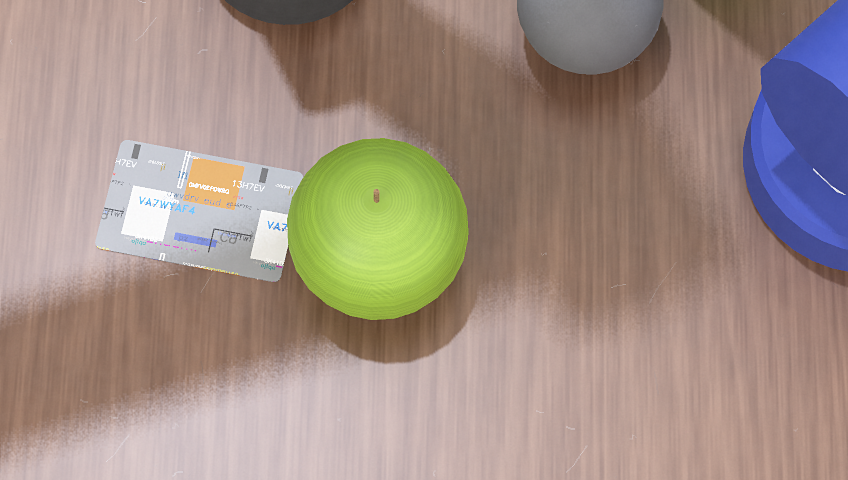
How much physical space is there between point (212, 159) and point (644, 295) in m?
0.21

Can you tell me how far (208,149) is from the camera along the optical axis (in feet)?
3.60

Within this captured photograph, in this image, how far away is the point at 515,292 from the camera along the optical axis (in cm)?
107.6

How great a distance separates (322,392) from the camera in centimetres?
106.0

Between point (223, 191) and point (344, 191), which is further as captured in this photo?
point (223, 191)

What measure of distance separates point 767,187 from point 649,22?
0.297 feet

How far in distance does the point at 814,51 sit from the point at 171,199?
0.31 meters

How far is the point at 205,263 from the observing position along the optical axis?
107.9 centimetres

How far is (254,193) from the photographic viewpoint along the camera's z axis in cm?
109.0

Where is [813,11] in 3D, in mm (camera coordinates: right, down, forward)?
(183, -107, 1123)

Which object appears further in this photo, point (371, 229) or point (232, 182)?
point (232, 182)

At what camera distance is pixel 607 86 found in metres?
1.11

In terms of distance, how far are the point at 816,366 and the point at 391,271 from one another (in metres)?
0.20

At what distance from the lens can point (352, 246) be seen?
1010 mm

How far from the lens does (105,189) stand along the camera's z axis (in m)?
1.09

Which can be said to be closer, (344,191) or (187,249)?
(344,191)

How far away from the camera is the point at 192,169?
1.09 metres

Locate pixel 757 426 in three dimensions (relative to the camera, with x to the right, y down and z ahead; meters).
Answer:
(0.147, 0.082, 1.056)

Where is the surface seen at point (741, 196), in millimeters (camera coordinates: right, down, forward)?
(145, -20, 1092)

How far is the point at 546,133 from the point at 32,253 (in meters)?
0.24

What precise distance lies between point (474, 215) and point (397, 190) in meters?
0.08
